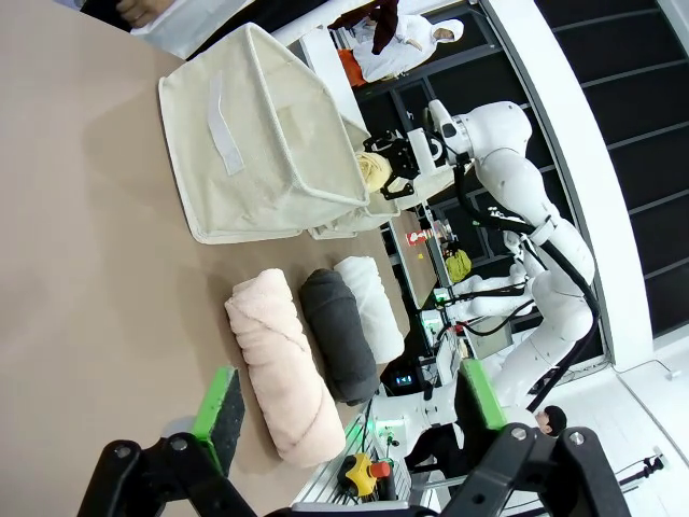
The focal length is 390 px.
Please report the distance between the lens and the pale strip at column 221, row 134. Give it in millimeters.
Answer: That's 375mm.
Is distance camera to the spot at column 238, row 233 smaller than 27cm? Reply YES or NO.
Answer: NO.
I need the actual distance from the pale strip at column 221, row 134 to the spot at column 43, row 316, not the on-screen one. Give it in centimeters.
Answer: 24.9cm
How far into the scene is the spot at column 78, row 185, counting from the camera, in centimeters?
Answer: I'd estimate 26.7cm.
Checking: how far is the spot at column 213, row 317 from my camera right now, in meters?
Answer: It's about 0.388m away.
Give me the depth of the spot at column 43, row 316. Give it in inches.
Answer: The depth is 8.3in.
